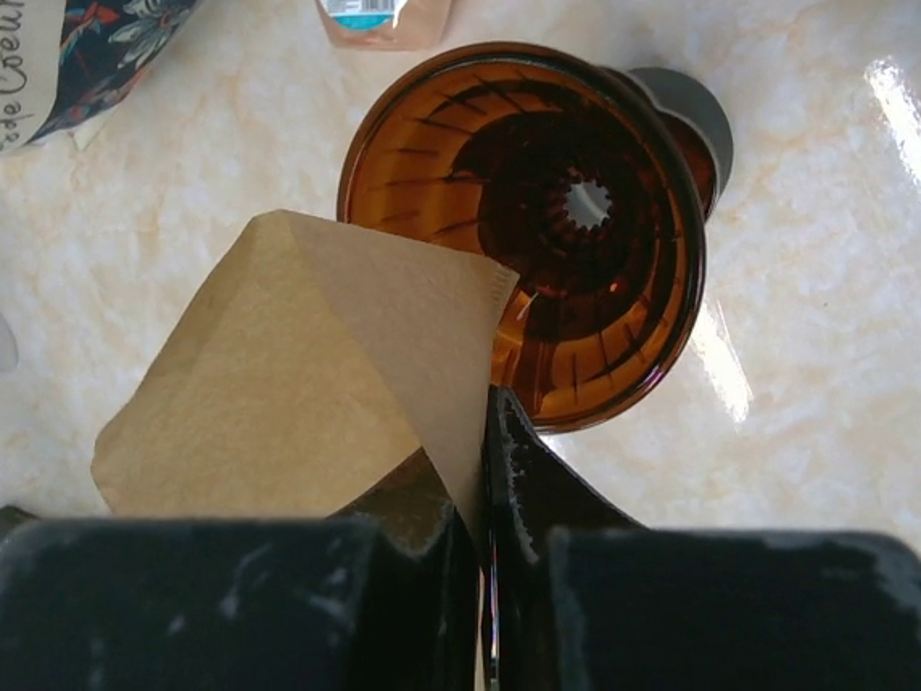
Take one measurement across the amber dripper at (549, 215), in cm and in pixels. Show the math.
Actual span ≈ 9.8 cm
Edges: (412, 71), (679, 352)
Span in the image = √((679 − 412)² + (352 − 71)²) = 388 px
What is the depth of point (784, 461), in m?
0.37
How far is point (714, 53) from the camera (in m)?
0.32
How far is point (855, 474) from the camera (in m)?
0.36
